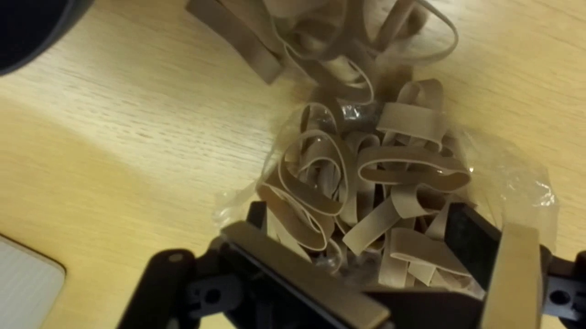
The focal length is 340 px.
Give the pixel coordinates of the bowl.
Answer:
(32, 36)

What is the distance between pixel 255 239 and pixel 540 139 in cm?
18.3

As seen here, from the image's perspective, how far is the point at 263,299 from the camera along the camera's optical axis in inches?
3.68

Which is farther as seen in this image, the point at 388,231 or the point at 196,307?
the point at 388,231

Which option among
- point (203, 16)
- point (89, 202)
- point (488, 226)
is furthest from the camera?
point (89, 202)

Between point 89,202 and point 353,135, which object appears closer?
point 353,135

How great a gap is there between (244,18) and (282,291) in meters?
0.142

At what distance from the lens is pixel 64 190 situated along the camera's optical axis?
255 mm

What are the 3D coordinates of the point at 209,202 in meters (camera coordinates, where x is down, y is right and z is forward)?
(0.026, -0.063, 0.248)

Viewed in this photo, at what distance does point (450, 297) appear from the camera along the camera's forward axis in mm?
93

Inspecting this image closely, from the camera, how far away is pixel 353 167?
0.567 ft

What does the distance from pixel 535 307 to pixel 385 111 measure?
114mm

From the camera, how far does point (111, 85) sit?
0.665ft

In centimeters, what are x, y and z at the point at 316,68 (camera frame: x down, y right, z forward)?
(-5.4, 1.2, 18.5)

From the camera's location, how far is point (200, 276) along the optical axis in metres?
0.107

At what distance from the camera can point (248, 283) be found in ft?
0.328

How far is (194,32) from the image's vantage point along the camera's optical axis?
18.1 centimetres

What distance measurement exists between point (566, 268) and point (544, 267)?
1.6 centimetres
